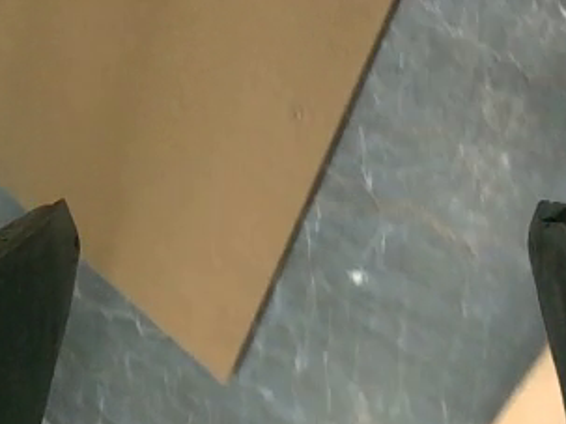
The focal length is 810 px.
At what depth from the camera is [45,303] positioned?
0.13m

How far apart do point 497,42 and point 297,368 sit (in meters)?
0.14

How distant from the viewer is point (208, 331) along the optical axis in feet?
0.99

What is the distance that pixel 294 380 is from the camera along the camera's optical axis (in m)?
0.29

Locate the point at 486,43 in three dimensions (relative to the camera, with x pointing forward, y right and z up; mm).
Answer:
(216, 56, 46)

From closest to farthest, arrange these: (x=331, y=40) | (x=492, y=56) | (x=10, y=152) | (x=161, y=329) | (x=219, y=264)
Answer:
(x=492, y=56) < (x=331, y=40) < (x=219, y=264) < (x=161, y=329) < (x=10, y=152)

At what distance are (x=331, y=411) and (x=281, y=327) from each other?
0.03 meters

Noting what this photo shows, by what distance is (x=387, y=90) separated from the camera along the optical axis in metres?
0.24

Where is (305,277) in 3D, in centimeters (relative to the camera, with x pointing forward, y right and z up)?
(27.5, 0.8, -2.1)

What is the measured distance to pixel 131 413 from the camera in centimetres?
34.8

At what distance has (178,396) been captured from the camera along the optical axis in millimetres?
328

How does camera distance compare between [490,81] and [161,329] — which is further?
[161,329]

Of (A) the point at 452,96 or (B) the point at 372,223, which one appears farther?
(B) the point at 372,223

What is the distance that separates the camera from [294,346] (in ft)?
0.94

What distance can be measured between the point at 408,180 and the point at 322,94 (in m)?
0.04

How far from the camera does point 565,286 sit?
131mm

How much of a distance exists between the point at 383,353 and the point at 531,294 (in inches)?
2.22

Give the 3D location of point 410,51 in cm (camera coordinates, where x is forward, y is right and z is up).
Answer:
(23.0, 3.7, 4.7)

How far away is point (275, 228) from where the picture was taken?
10.68 inches

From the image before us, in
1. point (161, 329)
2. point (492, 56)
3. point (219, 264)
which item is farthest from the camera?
point (161, 329)

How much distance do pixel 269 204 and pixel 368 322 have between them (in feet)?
0.16

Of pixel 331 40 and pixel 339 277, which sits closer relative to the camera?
pixel 331 40
